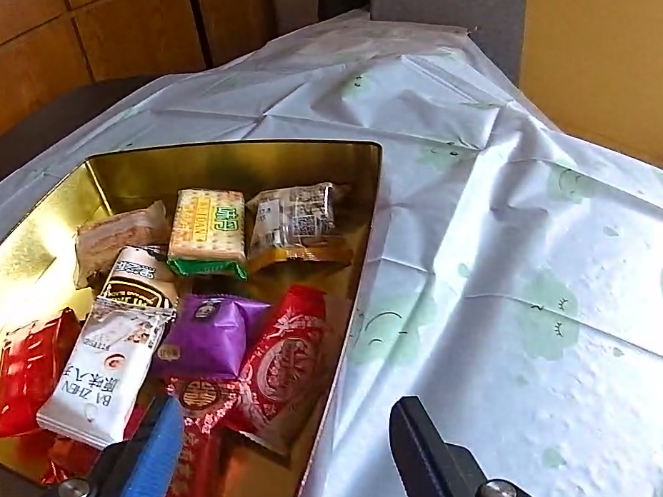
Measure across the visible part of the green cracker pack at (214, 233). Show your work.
Physical size: about 4.9 cm
Opposite edges: (170, 230), (244, 235)
Size in pixels = sqrt((244 - 170)^2 + (235 - 230)^2) = 74 px
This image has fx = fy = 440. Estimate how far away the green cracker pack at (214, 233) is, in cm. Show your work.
Depth = focal length * physical size / size in pixels = 440 * 4.9 / 74 = 29.1 cm
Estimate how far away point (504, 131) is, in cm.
37.7
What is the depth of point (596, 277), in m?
0.244
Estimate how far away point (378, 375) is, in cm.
22.7
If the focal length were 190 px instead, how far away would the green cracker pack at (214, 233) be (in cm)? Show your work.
Depth = focal length * physical size / size in pixels = 190 * 4.9 / 74 = 12.6 cm
